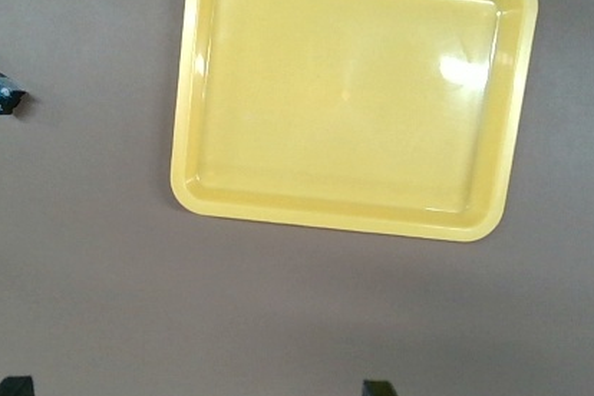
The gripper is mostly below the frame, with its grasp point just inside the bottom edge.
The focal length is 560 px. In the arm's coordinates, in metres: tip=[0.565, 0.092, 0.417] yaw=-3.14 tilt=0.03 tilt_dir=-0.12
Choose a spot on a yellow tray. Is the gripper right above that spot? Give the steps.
Yellow tray: at (352, 86)
Spot straight below the gripper: (237, 205)
Offset right in the image ≈ 0.117 m
Offset up in the image ≈ 0.118 m
Image right, in the arm's axes = (cos(yaw), sin(yaw)) = (cos(-3.14), sin(-3.14)) = (-1.000, -0.002)
Image up, in the arm's axes = (-sin(yaw), cos(yaw)) = (0.002, -1.000)
Move = offset right * image right + offset up * image up = 0.117 * (-1.000, -0.002) + 0.118 * (0.002, -1.000) = (-0.117, -0.118) m
Target = tip + move = (0.565, 0.092) + (-0.117, -0.118) = (0.448, -0.026) m
Distance to move = sqrt((-0.117)^2 + (-0.118)^2) = 0.166 m
Lined up (within 0.02 m)? 0.166 >= 0.02, so no
